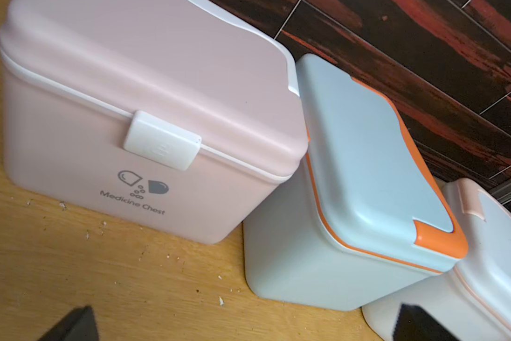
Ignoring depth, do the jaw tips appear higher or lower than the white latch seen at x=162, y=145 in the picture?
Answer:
lower
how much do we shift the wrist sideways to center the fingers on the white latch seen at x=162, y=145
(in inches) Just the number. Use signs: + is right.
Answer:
-2.0
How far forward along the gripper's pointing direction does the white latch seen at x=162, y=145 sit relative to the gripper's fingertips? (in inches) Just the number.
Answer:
4.9
